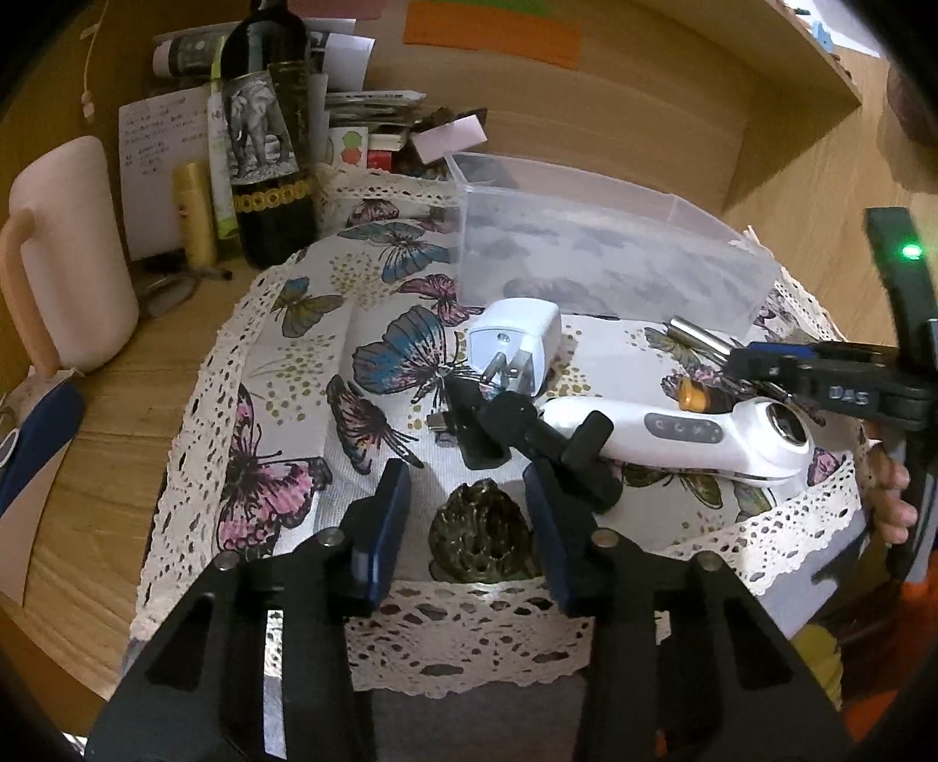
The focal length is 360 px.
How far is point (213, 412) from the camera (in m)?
0.132
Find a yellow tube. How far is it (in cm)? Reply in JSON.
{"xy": [194, 214], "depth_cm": 21.2}
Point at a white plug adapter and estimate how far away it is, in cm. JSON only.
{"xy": [516, 346], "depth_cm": 15.1}
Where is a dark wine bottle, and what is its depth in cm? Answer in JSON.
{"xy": [264, 135], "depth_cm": 17.6}
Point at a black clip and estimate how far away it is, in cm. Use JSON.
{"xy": [528, 434], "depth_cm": 12.6}
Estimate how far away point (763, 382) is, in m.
0.178
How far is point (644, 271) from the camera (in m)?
0.200
